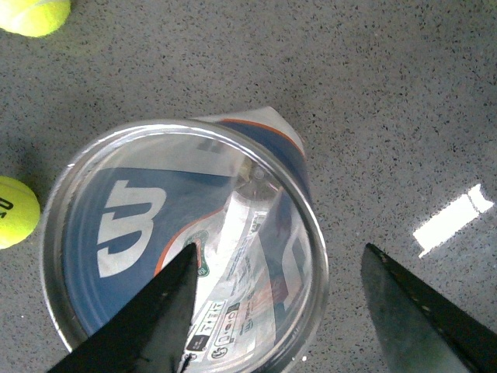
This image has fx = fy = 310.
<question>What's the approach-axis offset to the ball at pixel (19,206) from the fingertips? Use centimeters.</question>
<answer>To be level with the ball at pixel (19,206), the gripper must still advance 15.1 centimetres.</answer>
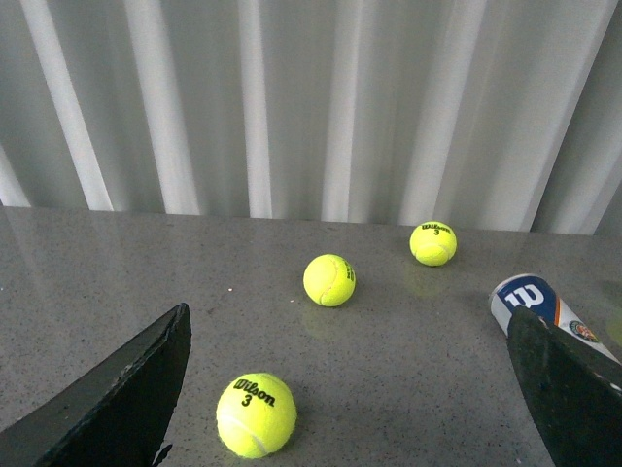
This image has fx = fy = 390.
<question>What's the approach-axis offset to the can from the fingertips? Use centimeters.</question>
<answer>To be level with the can, the gripper must still advance 25.9 centimetres.</answer>
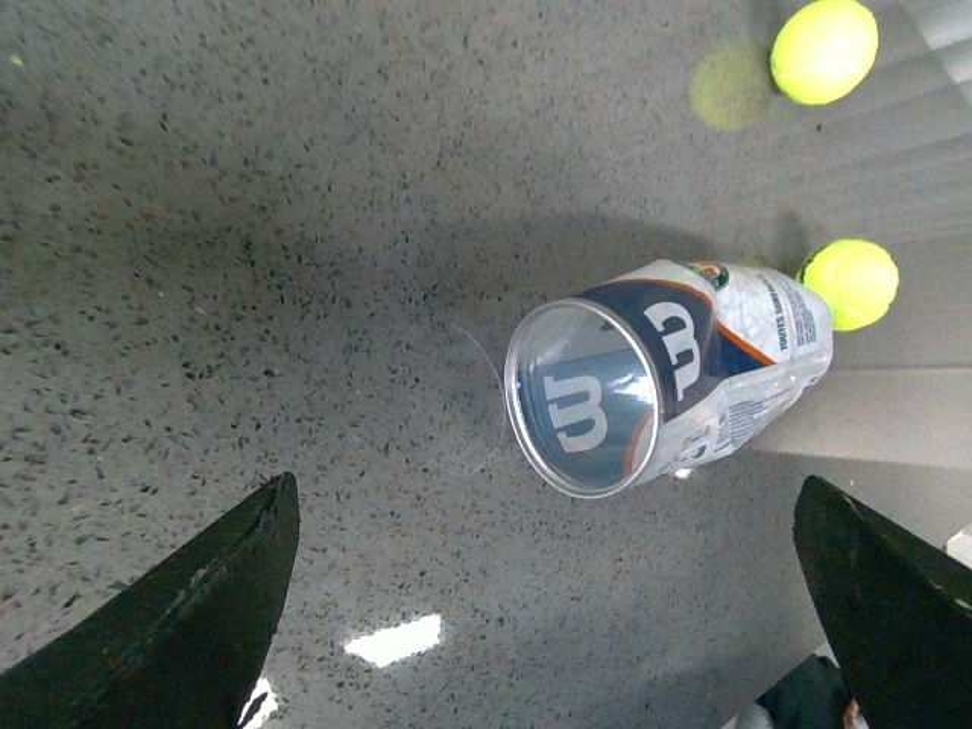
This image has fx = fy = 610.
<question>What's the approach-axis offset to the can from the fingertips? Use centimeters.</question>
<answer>To be level with the can, the gripper must still advance 12.6 centimetres.</answer>
